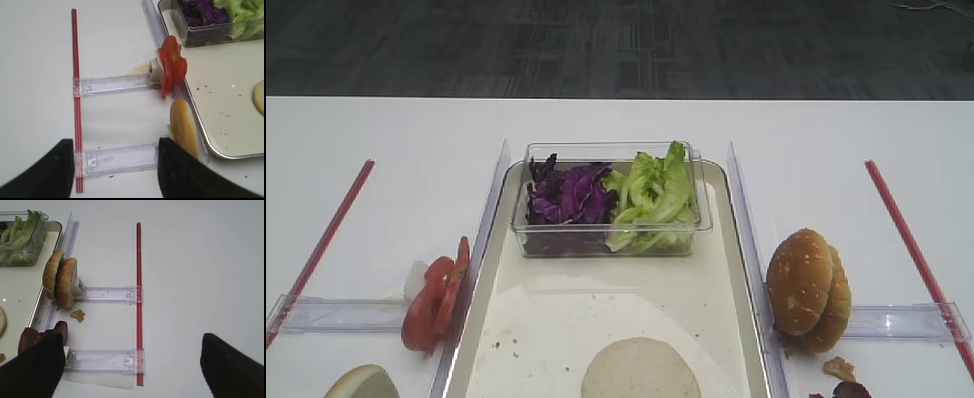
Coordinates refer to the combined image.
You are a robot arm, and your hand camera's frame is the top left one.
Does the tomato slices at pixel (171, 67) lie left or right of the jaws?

right

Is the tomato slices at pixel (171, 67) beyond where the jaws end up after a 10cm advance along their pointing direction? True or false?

true

